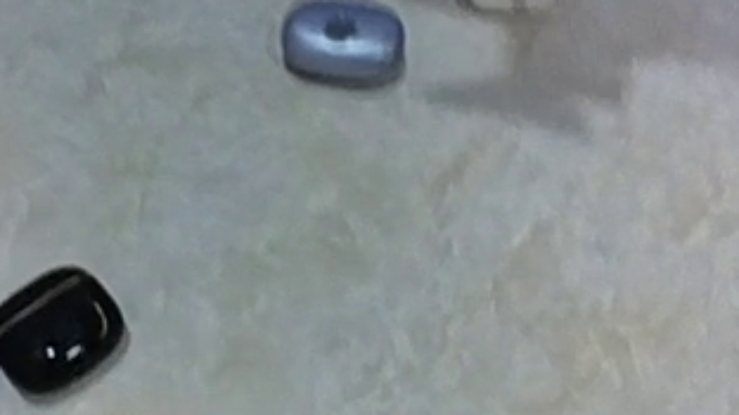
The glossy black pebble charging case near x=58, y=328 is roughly 5 cm across.
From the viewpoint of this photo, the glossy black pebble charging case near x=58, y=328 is 31 cm away.
